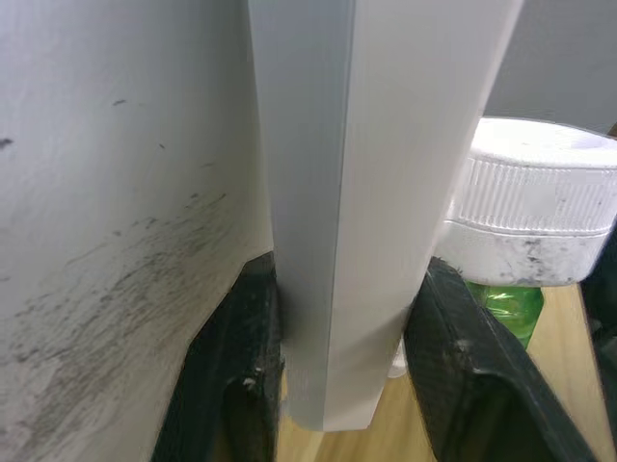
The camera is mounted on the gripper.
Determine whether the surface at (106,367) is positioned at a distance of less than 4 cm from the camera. no
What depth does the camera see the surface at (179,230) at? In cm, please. 8.7 cm
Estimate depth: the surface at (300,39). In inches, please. 1.9 in
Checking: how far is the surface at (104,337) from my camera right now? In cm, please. 8.1 cm
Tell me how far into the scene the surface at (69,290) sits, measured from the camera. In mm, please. 69 mm
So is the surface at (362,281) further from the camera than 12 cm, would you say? no
